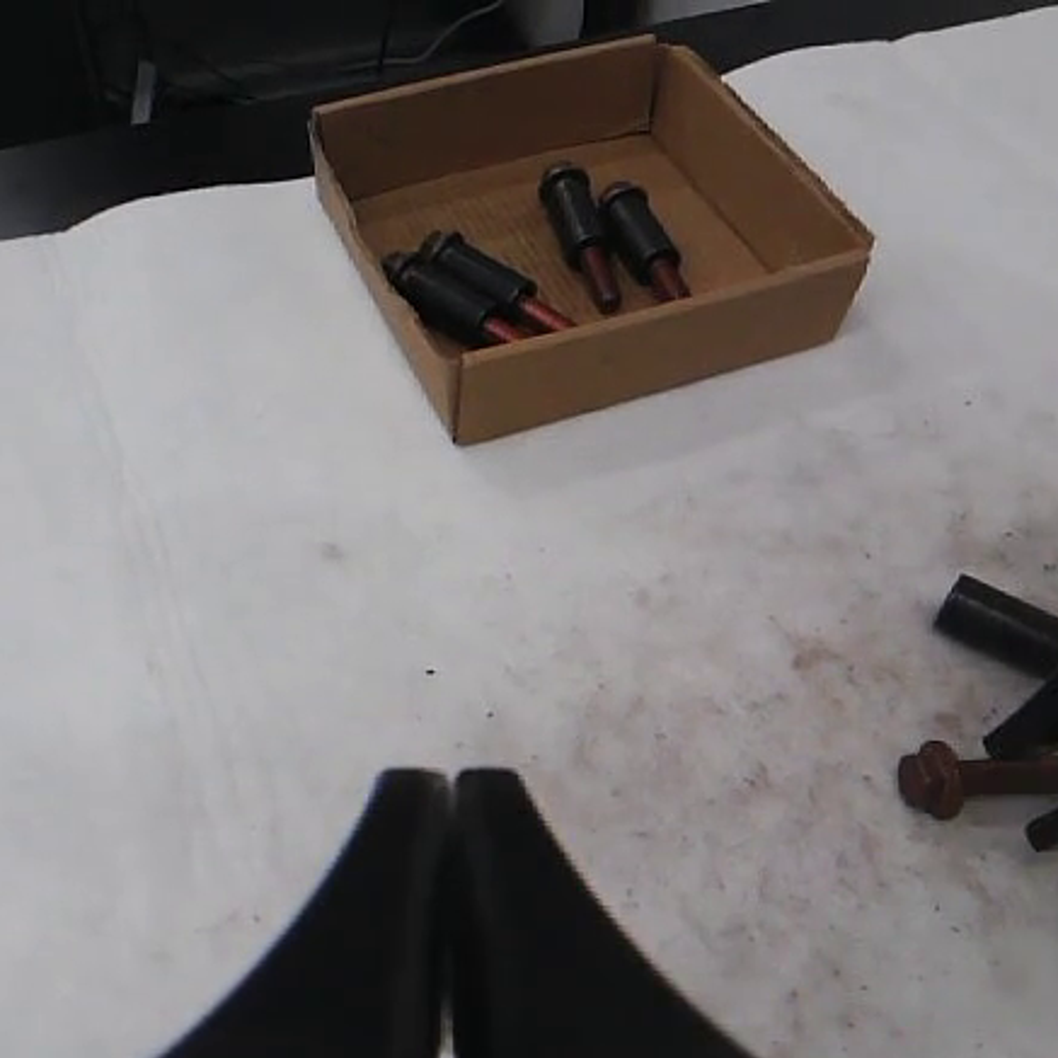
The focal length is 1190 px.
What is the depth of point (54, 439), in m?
0.401
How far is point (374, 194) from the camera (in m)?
0.485
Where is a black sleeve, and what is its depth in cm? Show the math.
Position in the image: (1003, 621)
Edge pixels: (991, 655), (1018, 598)
Size in the image = √((1018 − 991)² + (655 − 598)²) = 63 px
Physical size ≈ 1.8 cm
Distance from the camera = focal length × physical size ÷ size in the image = 1190 × 1.8 ÷ 63 = 34.0 cm
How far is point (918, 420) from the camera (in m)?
0.413
